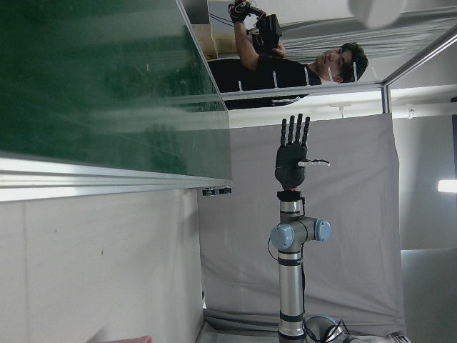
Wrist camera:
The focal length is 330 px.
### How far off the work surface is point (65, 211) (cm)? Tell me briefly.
Point (65, 211) is 0.0cm above the work surface.

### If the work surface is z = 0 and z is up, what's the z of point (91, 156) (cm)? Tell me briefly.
Relative to the work surface, the height of point (91, 156) is 20.5cm.

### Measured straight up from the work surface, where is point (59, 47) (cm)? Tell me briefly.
Point (59, 47) is 20.6cm above the work surface.

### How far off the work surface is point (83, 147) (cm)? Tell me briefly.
Point (83, 147) is 20.5cm above the work surface.

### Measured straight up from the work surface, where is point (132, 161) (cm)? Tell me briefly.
Point (132, 161) is 20.4cm above the work surface.

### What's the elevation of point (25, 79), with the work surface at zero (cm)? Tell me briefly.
Relative to the work surface, the height of point (25, 79) is 20.5cm.

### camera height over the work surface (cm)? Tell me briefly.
The camera is 30.7cm above the work surface.

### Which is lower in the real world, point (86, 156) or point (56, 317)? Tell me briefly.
Of point (86, 156) and point (56, 317), point (56, 317) is lower.

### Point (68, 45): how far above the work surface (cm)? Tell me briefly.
Point (68, 45) is 20.6cm above the work surface.

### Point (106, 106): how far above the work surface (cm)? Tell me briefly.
Point (106, 106) is 20.5cm above the work surface.

